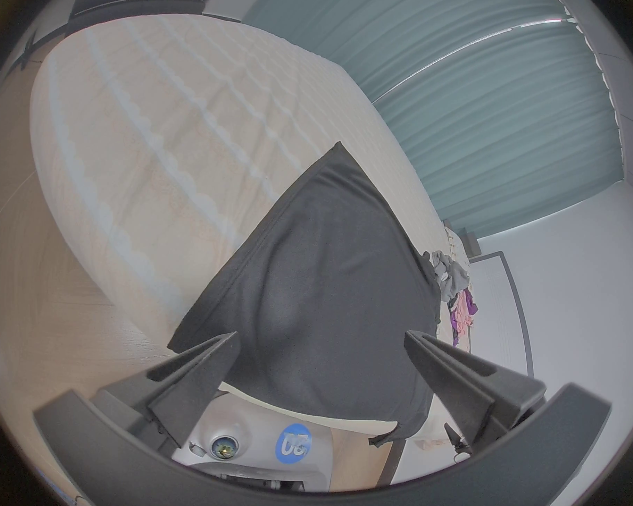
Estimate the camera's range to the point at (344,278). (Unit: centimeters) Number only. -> 24.0
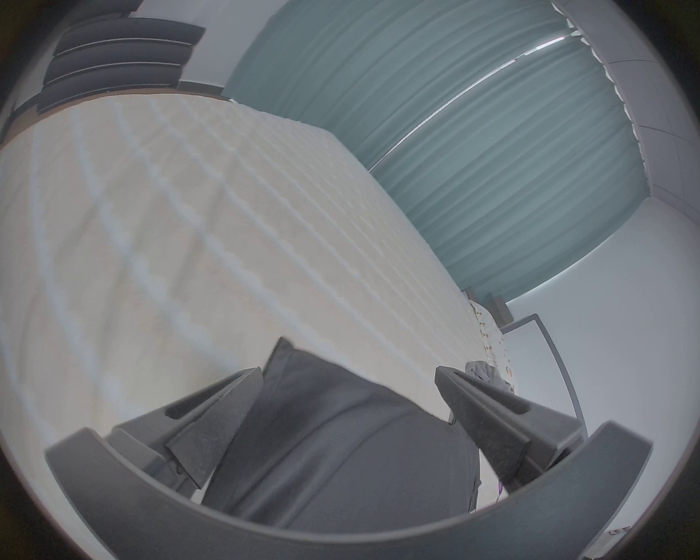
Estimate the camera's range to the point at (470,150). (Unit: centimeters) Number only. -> 104.8
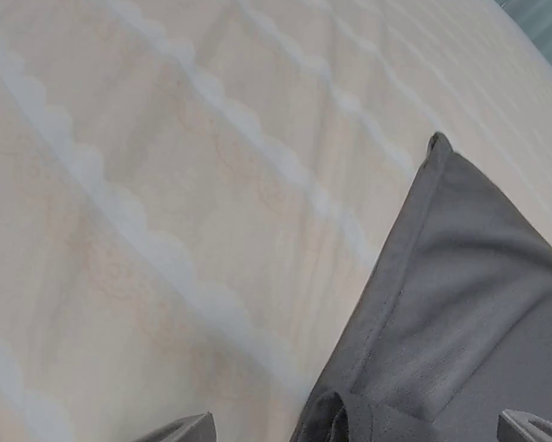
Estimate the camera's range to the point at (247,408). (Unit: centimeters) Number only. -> 11.0
